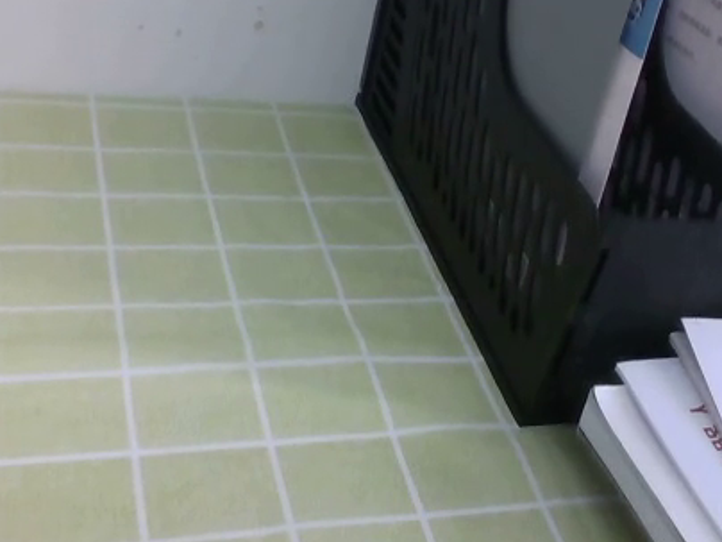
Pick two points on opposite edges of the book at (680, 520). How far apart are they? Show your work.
Real size: about 2.0 cm
Endpoints: (651, 539), (702, 507)
Size in pixels = sqrt((702 - 651)^2 + (539 - 507)^2) = 60 px
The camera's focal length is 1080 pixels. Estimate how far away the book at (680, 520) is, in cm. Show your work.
Depth = focal length * real size / size in pixels = 1080 * 2.0 / 60 = 36.0 cm
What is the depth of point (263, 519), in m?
0.380
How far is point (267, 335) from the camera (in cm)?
46.2
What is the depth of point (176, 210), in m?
0.523
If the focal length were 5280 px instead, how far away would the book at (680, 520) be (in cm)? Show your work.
Depth = focal length * real size / size in pixels = 5280 * 2.0 / 60 = 176.0 cm
